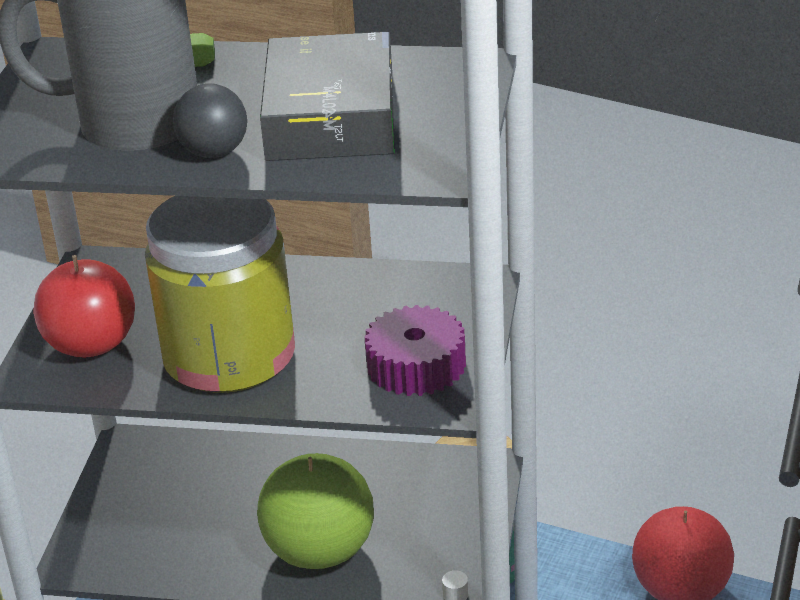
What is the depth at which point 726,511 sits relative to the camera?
103.73 inches

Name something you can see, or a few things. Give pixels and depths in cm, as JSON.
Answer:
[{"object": "gear", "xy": [415, 350], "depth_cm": 98.7}, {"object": "jar", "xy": [219, 291], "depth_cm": 95.3}]

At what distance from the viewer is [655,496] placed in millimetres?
2671

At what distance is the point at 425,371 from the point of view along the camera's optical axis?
0.98m

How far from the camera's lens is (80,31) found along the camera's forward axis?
895 mm

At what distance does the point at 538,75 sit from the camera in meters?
3.79

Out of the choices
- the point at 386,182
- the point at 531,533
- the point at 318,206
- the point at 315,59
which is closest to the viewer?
the point at 386,182

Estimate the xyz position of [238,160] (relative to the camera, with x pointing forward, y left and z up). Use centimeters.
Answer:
(91.5, 8.7, 7.5)

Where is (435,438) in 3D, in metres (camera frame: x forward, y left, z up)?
(2.816, -0.059, -0.230)

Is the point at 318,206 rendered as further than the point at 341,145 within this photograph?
Yes

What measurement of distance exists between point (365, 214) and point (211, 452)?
1.80 m

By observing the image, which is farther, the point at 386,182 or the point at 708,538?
the point at 708,538

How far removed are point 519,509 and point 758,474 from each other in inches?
62.07

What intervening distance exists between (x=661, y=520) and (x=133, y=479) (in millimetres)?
388

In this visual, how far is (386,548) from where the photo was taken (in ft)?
3.64

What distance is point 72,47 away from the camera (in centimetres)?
90.7

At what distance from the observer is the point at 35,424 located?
2.90 metres

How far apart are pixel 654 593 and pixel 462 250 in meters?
2.04
